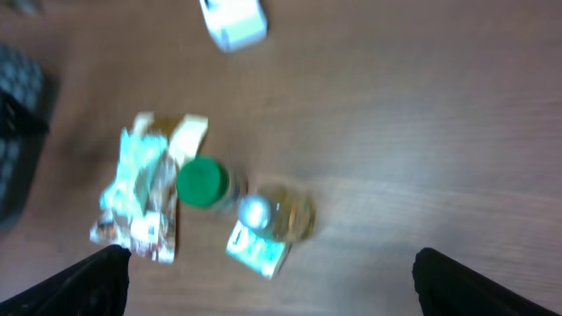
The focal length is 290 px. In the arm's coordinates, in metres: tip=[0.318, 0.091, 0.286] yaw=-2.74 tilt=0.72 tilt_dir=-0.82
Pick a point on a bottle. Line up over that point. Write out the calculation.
Bottle: at (212, 187)
Going straight down, the gripper lands at: (344, 235)
Gap right in the image ≈ -0.150 m
Gap up in the image ≈ 0.058 m
Image right, in the arm's axes = (cos(yaw), sin(yaw)) = (cos(-2.74), sin(-2.74)) = (-0.920, -0.391)
Image up, in the arm's axes = (-sin(yaw), cos(yaw)) = (0.391, -0.920)
Move = gap right × image right + gap up × image up = -0.150 × (-0.920, -0.391) + 0.058 × (0.391, -0.920) = (0.161, 0.005) m
Target = tip + move = (0.318, 0.091) + (0.161, 0.005) = (0.479, 0.096) m
Length of the move = √(0.161² + 0.005²) = 0.161 m
Lined up to begin with (within 0.02 m)? 0.161 ≥ 0.02, so no
